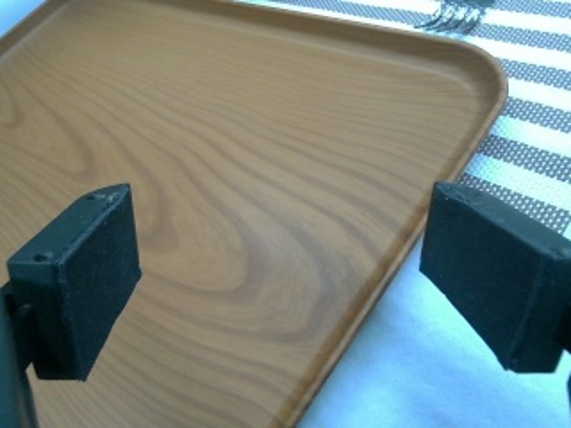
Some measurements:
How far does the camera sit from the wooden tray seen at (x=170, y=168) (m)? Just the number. 0.196
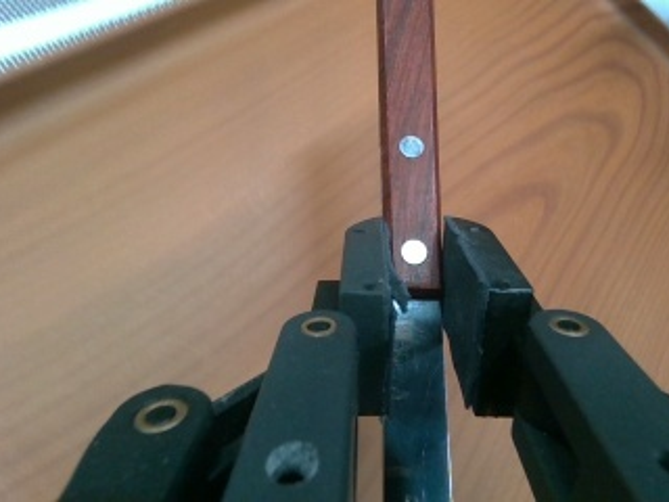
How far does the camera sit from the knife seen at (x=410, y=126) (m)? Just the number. 0.106
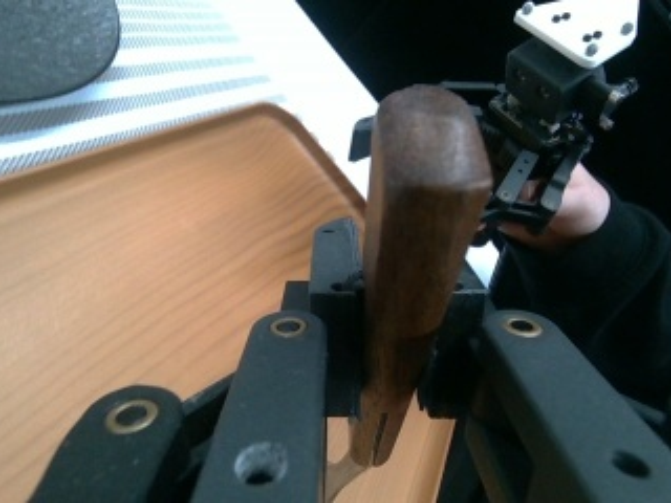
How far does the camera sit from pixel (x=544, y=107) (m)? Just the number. 0.253
